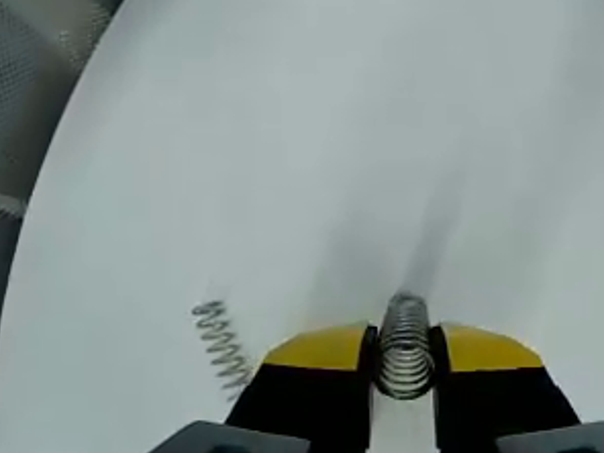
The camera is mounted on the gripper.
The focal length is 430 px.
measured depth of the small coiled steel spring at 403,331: 11.8 centimeters
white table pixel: 541,49
